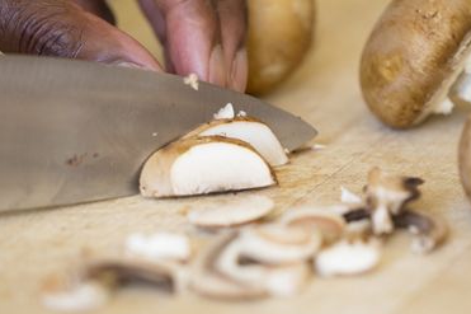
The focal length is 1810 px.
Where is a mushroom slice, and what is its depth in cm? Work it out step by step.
Pixel: (203, 168)
Endpoints: (141, 172), (268, 164)
Size in pixels = √((268 − 141)² + (172 − 164)²) = 127 px
True size ≈ 3.7 cm
Distance from the camera = focal length × true size ÷ size in pixels = 1810 × 3.7 ÷ 127 = 52.7 cm
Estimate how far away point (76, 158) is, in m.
0.518
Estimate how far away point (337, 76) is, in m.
0.629
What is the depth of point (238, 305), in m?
0.463
